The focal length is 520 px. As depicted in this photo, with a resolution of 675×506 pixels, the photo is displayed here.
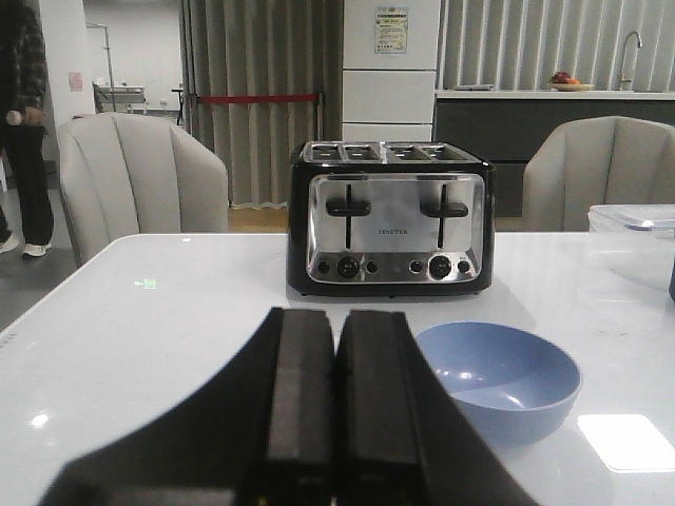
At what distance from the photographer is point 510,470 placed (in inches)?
14.87

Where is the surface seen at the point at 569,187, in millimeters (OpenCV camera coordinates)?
(790, -146, 1782)

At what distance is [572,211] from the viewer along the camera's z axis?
1.792 metres

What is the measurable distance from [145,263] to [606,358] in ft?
2.060

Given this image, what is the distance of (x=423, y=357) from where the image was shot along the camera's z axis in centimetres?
9.7

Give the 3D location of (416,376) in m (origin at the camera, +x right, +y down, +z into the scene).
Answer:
(0.014, 0.026, 0.091)

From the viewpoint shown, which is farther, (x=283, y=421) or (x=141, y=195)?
(x=141, y=195)

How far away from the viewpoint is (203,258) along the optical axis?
80.7cm

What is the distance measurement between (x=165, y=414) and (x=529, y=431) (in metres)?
0.347

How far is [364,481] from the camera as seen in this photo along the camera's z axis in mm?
72

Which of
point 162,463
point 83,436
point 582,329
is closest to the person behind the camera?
point 162,463

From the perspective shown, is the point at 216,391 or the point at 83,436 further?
the point at 83,436

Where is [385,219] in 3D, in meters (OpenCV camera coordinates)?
(0.058, -0.012, 0.631)

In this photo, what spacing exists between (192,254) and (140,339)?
284 mm

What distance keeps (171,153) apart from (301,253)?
1.135 metres

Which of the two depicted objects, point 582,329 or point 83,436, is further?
point 582,329

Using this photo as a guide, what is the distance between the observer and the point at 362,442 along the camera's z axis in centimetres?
7.5

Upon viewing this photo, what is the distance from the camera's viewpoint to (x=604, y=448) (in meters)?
0.399

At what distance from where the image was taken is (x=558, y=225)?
180.2 centimetres

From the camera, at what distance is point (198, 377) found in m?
0.486

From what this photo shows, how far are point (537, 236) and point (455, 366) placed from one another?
54.0 cm

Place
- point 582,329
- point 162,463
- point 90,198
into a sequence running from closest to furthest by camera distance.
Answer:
point 162,463 → point 582,329 → point 90,198
